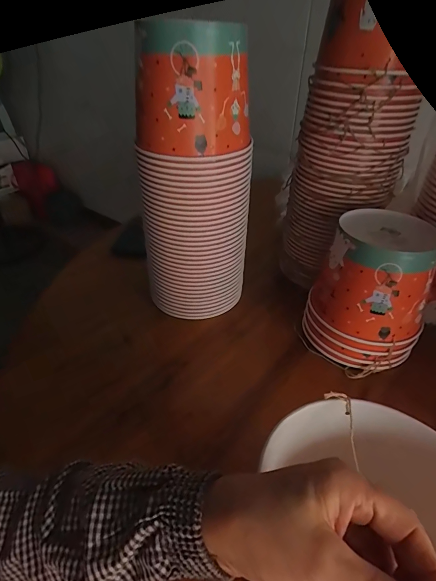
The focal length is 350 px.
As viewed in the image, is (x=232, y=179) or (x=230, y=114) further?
(x=232, y=179)

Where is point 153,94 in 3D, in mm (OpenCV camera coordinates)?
(-73, -220, 396)

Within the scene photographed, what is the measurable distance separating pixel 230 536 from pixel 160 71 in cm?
41.3

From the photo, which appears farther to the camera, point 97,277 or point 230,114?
point 97,277

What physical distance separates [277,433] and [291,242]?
44.0cm

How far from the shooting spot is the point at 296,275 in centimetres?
68.8

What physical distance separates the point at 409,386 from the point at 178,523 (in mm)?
421

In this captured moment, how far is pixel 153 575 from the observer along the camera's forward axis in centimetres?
19.1

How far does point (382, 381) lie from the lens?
0.494 meters

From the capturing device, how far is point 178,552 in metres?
0.185

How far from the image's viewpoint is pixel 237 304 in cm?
61.0

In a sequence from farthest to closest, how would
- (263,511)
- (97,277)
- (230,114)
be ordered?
(97,277)
(230,114)
(263,511)

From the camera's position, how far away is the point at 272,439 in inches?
10.85

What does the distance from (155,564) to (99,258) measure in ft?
2.234

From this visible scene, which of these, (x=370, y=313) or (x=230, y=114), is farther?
(x=370, y=313)

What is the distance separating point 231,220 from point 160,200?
111 millimetres

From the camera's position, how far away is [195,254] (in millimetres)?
541

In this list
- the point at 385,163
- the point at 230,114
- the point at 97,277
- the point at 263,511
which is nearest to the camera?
the point at 263,511

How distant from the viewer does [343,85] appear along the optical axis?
1.518 ft

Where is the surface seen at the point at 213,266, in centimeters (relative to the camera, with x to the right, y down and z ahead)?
(-0.8, -3.8, 56.4)

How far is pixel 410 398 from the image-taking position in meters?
0.478

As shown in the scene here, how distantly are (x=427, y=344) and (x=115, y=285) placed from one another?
644 mm

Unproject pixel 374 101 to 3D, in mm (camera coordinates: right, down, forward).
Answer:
(202, -245, 457)
